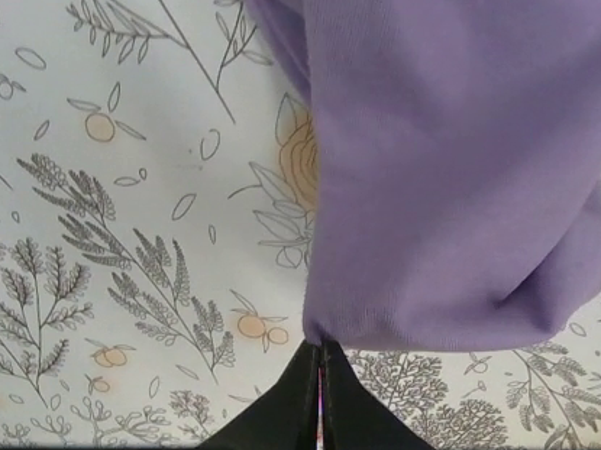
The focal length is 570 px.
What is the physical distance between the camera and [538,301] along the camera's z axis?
7.11 inches

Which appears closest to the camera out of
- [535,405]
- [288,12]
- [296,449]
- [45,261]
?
[296,449]

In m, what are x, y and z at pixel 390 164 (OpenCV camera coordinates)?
(0.025, -0.017, 0.161)

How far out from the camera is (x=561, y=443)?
0.796 ft

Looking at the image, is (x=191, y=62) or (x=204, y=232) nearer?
(x=191, y=62)

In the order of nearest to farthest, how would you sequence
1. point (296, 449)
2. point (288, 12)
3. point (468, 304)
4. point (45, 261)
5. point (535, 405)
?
point (296, 449) → point (288, 12) → point (468, 304) → point (45, 261) → point (535, 405)

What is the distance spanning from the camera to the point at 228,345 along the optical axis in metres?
0.22

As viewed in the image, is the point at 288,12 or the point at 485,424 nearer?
the point at 288,12

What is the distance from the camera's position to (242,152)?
7.09 inches

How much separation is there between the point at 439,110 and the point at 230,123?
62mm

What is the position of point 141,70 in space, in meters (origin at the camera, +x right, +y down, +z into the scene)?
(-0.045, -0.044, 0.169)

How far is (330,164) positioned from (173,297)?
0.286ft

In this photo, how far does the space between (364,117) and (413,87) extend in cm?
1.5

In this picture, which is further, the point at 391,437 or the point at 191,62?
the point at 191,62

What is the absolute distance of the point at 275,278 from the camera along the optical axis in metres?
0.20

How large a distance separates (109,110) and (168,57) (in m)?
0.03

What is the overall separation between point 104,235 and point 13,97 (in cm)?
5.1

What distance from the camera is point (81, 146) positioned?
0.18m

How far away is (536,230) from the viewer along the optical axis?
166mm

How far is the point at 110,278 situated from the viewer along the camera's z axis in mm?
209

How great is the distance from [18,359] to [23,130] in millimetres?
105

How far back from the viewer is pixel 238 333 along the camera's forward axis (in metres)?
0.22

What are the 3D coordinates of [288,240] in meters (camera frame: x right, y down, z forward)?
(-0.004, 0.006, 0.196)
